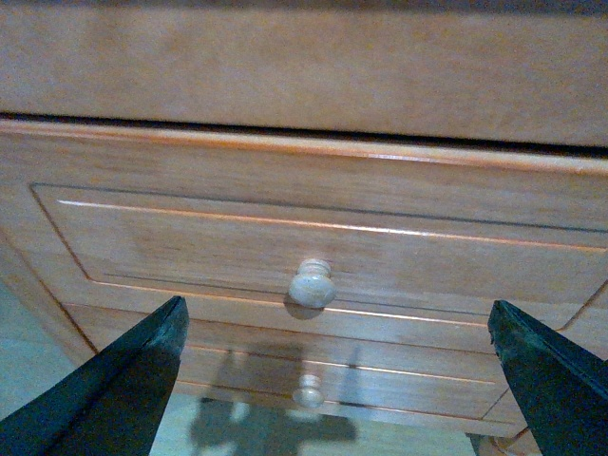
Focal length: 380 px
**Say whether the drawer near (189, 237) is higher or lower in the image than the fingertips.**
Higher

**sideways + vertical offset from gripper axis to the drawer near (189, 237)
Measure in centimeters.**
Left 6.5 centimeters, then down 2.7 centimeters

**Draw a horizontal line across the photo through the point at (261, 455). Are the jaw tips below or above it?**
Above

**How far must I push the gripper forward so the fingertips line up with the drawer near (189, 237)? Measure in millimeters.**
85 millimeters

